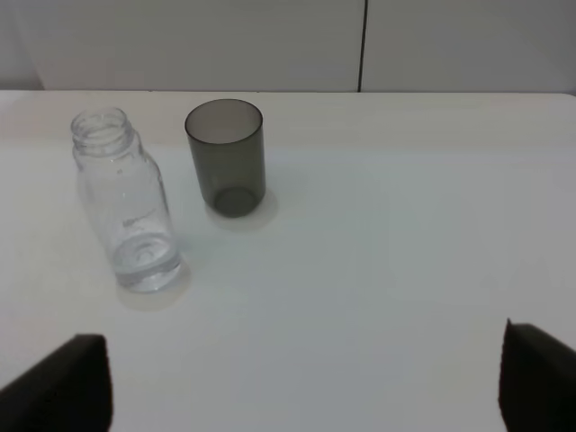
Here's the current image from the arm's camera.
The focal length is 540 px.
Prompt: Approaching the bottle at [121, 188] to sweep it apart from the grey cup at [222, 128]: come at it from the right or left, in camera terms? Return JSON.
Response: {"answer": "right"}

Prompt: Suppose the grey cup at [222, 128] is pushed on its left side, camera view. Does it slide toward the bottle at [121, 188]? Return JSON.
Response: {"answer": "no"}

